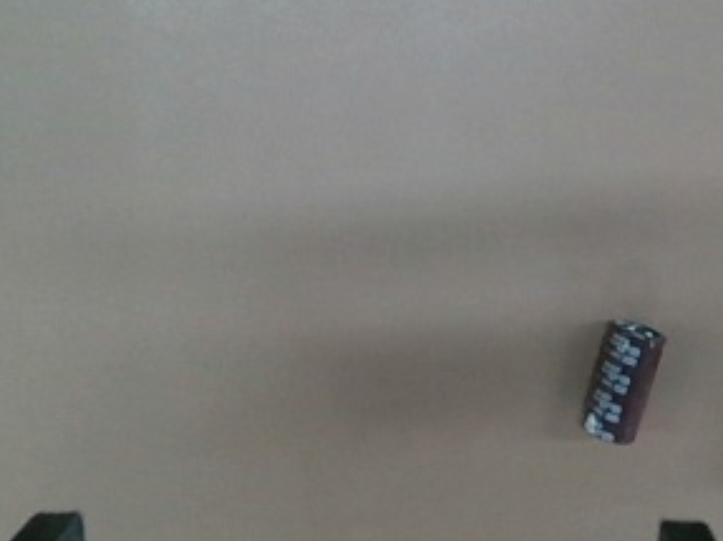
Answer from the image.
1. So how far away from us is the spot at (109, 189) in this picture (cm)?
53.2 cm.
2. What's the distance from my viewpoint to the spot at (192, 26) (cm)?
50.9 cm.
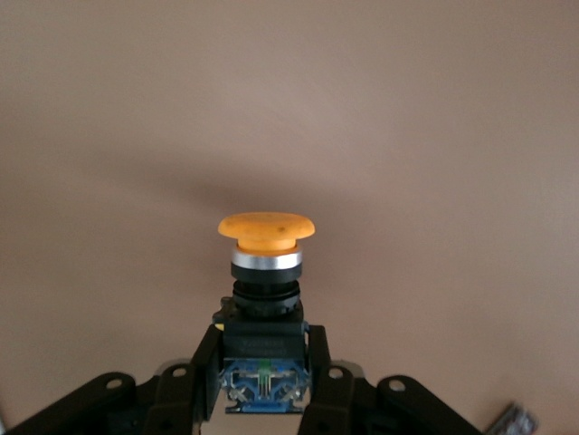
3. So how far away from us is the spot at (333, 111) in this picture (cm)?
34.0 cm.
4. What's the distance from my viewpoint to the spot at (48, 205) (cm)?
34.9 cm.
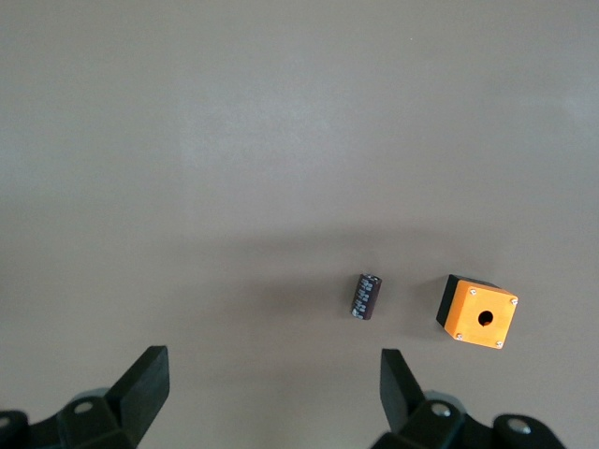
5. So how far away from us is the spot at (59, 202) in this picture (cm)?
51.2 cm.
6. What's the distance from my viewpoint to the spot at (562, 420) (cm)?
57.9 cm.
